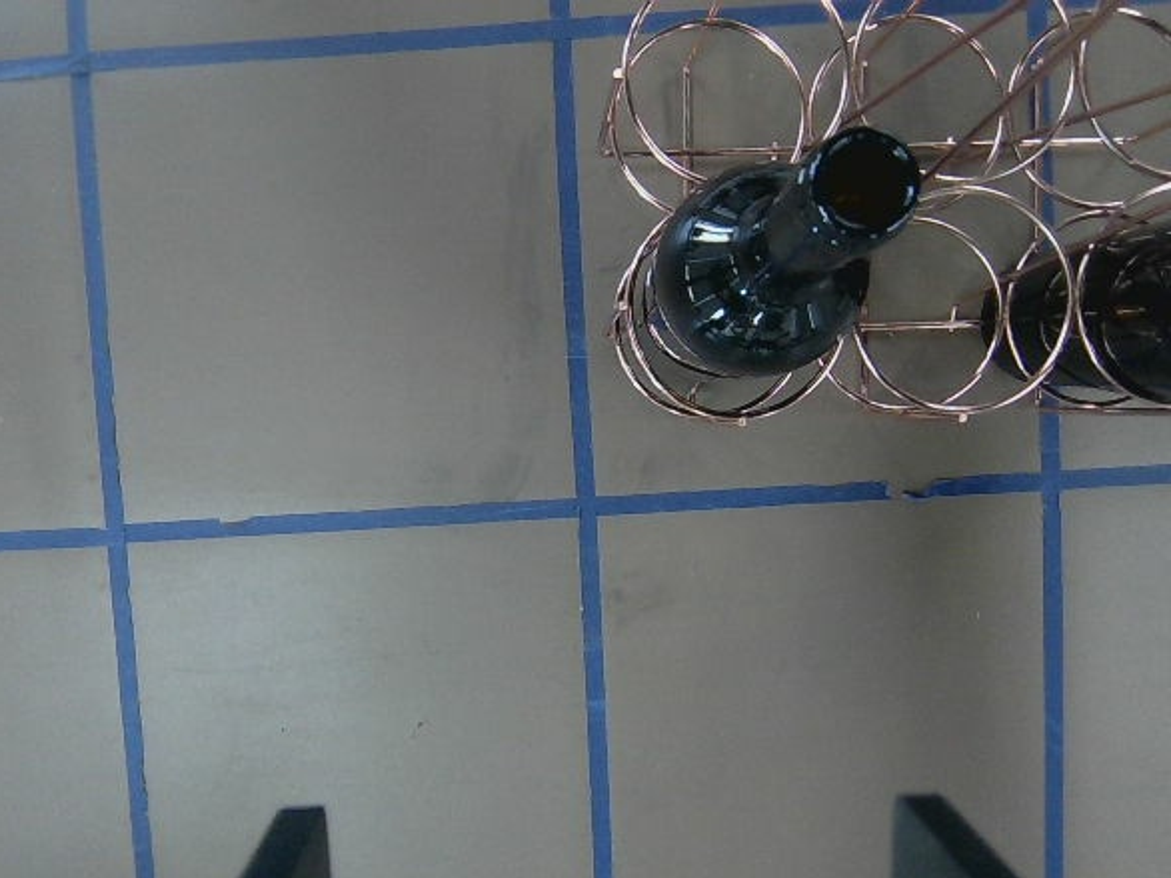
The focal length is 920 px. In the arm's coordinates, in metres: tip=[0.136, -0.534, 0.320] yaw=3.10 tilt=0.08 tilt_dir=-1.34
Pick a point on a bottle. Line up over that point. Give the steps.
Bottle: at (760, 269)
Where the gripper would land: (575, 584)
Error right in the image ~ 0.053 m
Error up in the image ~ 0.119 m
Image right, in the arm's axes = (cos(yaw), sin(yaw)) = (cos(3.10), sin(3.10)) = (-0.999, 0.042)
Image up, in the arm's axes = (-sin(yaw), cos(yaw)) = (-0.042, -0.999)
Move = error right * image right + error up * image up = 0.053 * (-0.999, 0.042) + 0.119 * (-0.042, -0.999) = (-0.058, -0.117) m
New position = tip + move = (0.136, -0.534) + (-0.058, -0.117) = (0.078, -0.651) m
Distance to move = sqrt((-0.058)**2 + (-0.117)**2) = 0.131 m
Already lined up (within 0.02 m)? 0.131 >= 0.02, so no
